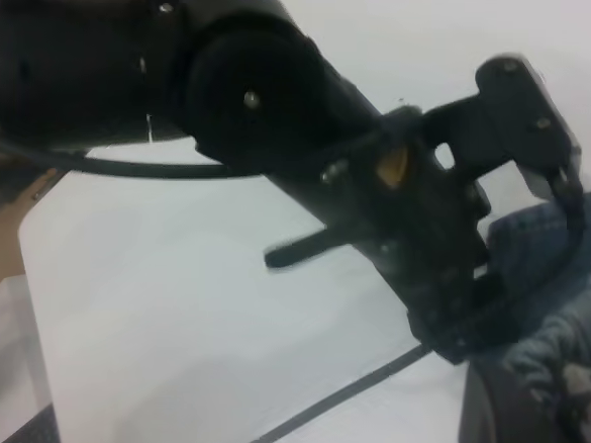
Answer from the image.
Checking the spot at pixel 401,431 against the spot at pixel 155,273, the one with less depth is the spot at pixel 401,431.
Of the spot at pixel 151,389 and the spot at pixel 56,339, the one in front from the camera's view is the spot at pixel 151,389.
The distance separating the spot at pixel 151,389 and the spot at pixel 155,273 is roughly 14 centimeters.
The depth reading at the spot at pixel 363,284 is 48 centimeters.
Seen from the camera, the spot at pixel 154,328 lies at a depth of 60 centimeters.
